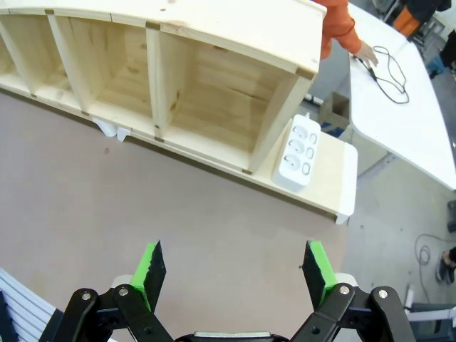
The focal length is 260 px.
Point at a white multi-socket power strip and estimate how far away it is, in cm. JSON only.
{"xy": [300, 152], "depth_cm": 52.9}
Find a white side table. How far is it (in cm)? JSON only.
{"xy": [406, 135], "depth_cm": 80.1}
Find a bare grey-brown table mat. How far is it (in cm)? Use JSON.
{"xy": [178, 211], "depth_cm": 51.8}
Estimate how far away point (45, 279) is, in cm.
39.8
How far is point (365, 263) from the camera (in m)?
1.482
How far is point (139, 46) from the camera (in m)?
0.520
